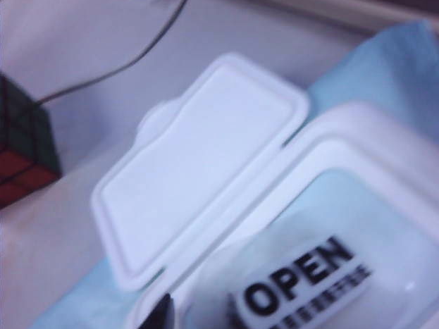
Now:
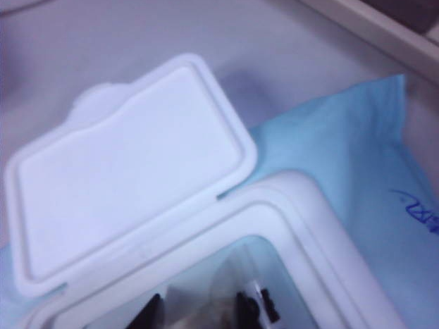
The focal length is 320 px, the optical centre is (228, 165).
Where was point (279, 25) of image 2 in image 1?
[334, 54]
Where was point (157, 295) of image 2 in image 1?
on the gripper
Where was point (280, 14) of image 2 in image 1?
[334, 45]
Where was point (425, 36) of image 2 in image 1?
out of view
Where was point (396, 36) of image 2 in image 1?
out of view
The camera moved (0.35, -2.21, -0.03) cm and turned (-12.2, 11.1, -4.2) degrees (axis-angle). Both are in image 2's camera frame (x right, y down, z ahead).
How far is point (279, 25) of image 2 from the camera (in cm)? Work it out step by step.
Same point in image 1: (334, 54)
Lens distortion: small
Without the rotation = (334, 54) rotated by (12.2, -11.1, 4.2) degrees = (286, -15)
Shift in y = -15 - 25 = -40 px
Pixels from centre = -15 - 165 = -180 px
Depth = (focal length · move down - pixels from centre · move ahead) / shift = (320 · (-2.21) - (-180) · (-0.03)) / (-40) = (-707.2 - 5.4) / (-40) = -712.6 / (-40) = 17.8 cm
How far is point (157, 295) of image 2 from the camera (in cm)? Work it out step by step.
Same point in image 1: it moves with the camera, so can't triangulate
Depth ≈ 9.4 cm
